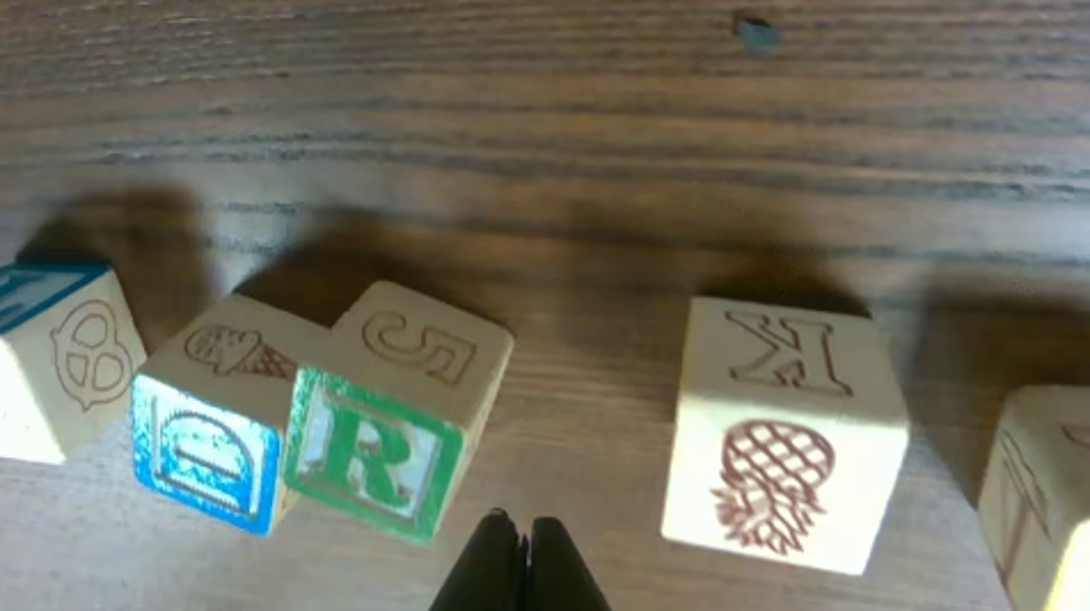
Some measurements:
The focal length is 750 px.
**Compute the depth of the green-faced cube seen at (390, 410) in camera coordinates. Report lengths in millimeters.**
~118 mm.

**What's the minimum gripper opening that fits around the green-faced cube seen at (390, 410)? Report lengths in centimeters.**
~3.0 cm.

